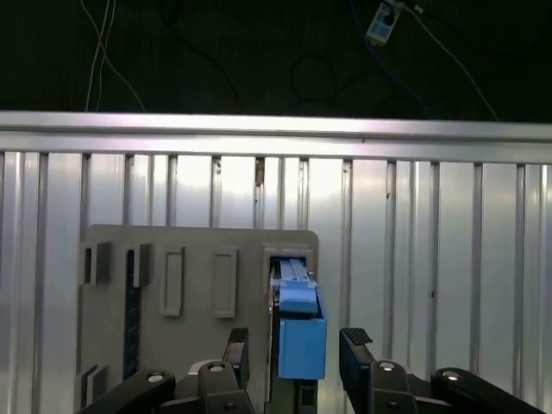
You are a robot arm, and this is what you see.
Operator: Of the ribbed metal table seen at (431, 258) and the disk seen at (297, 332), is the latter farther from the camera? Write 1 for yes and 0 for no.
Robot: 0
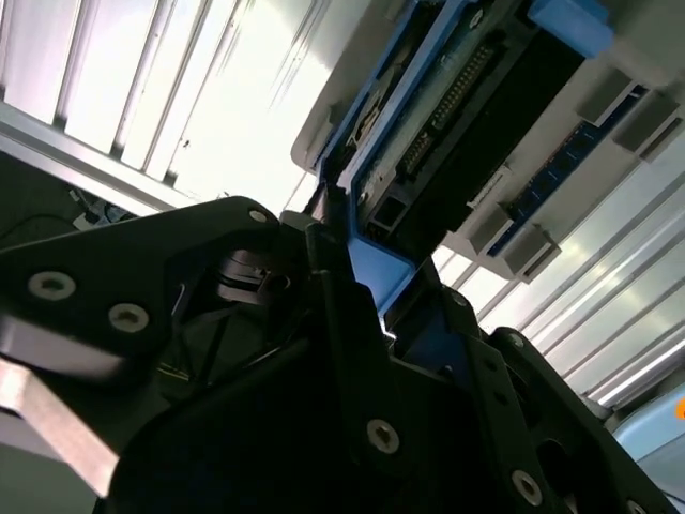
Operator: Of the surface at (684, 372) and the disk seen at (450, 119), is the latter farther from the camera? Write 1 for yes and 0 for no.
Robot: 0
